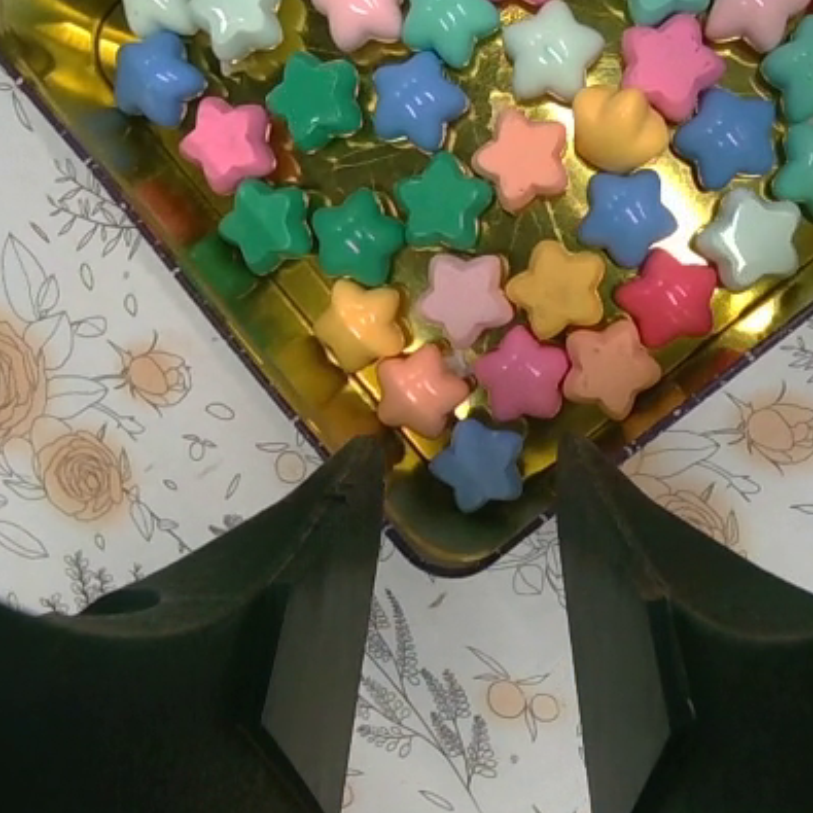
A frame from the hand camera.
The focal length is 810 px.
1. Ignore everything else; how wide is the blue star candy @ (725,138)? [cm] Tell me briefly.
Around 2.3 centimeters, I'd say.
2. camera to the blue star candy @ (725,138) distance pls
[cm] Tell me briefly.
Depth: 18.6 centimeters.
